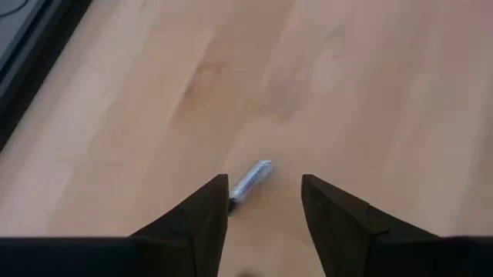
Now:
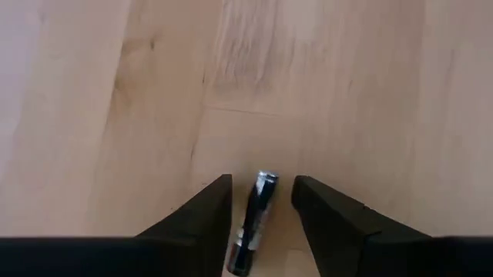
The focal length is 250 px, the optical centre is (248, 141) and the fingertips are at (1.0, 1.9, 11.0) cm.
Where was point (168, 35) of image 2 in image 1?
[231, 65]
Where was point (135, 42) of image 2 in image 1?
[207, 65]
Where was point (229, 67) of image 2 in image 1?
[268, 97]
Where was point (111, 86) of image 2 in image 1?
[182, 92]
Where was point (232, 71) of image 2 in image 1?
[270, 100]
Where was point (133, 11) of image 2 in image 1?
[211, 44]
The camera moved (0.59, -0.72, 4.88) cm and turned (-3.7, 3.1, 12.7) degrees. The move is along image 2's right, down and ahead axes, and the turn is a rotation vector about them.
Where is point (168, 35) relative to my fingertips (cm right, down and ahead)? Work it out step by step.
Same point in image 1: (231, 65)
Lens distortion: small
With the camera's turn undone = (231, 65) rotated by (3.7, -3.1, -12.7) degrees = (198, 54)
Parallax in x = 198 - 168 = 30 px
Pixels from centre = 198 - 248 = -50 px
Depth = (focal length * move right - pixels from centre * move ahead) / parallax = (250 * 0.59 - (-50) * 4.88) / 30 = (147.5 - (-244)) / 30 = 391.5 / 30 = 13.1 cm
Right of the camera = (x - centre x) * depth / focal length = (168 - 248) * 13.1 / 250 = -4.2 cm
Down from the camera = (y - centre y) * depth / focal length = (35 - 141) * 13.1 / 250 = -5.6 cm
Offset = (right, down, depth) - fingertips = (-4.2, -5.6, 13.1) - (1.0, 1.9, 11.0) = (-5.2, -7.5, 2.1) cm
Would the fingertips close on that exact spot? no
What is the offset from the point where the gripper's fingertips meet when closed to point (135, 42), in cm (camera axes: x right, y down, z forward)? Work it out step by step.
Same point in image 1: (207, 65)
Lens distortion: small
With the camera's turn undone = (207, 65) rotated by (3.7, -3.1, -12.7) degrees = (174, 59)
Parallax in x = 174 - 135 = 39 px
Pixels from centre = 174 - 248 = -74 px
Depth = (focal length * move right - pixels from centre * move ahead) / parallax = (250 * 0.59 - (-74) * 4.88) / 39 = (147.5 - (-361.12)) / 39 = 508.62 / 39 = 13.0 cm
Right of the camera = (x - centre x) * depth / focal length = (135 - 248) * 13.0 / 250 = -5.9 cm
Down from the camera = (y - centre y) * depth / focal length = (42 - 141) * 13.0 / 250 = -5.1 cm
Offset = (right, down, depth) - fingertips = (-5.9, -5.1, 13.0) - (1.0, 1.9, 11.0) = (-6.9, -7.0, 2.0) cm
Would the fingertips close on that exact spot? no
